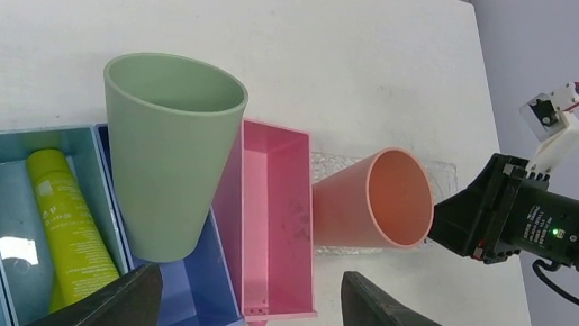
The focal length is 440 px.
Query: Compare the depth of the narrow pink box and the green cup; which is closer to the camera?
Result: the green cup
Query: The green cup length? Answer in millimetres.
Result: 140 millimeters
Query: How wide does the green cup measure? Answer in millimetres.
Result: 71 millimeters
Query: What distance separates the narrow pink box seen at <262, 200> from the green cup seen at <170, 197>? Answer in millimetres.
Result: 178 millimeters
